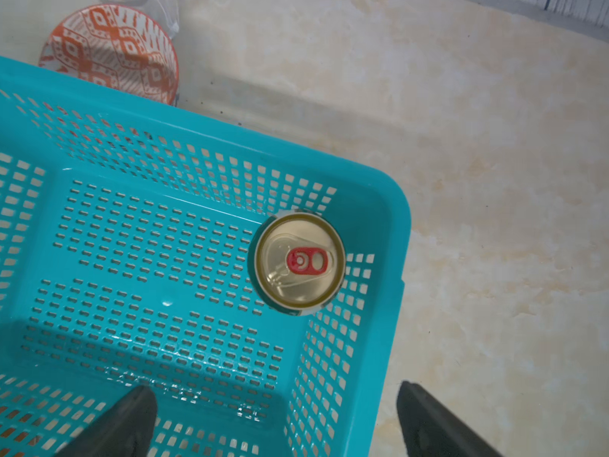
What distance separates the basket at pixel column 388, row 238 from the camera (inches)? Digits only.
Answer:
7.0
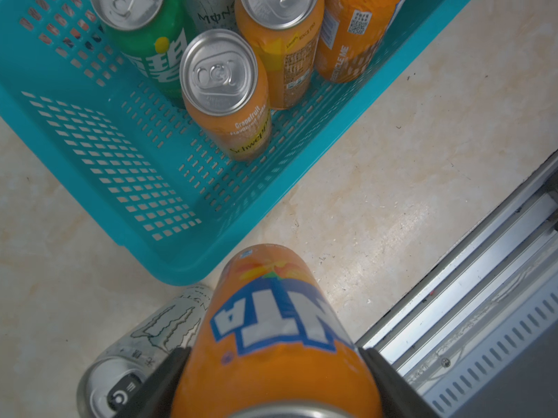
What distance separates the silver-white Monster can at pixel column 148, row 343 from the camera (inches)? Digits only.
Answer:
6.0
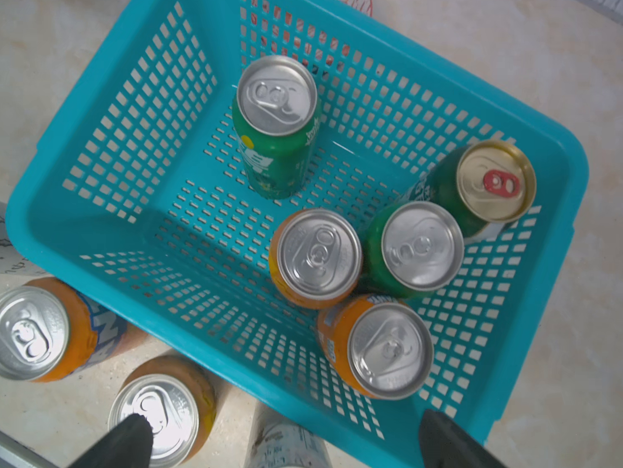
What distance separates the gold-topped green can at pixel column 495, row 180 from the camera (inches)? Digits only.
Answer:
7.9
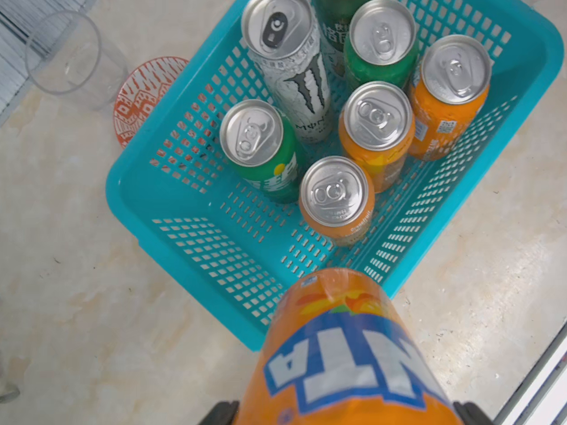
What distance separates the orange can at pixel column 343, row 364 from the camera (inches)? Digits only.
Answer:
2.7
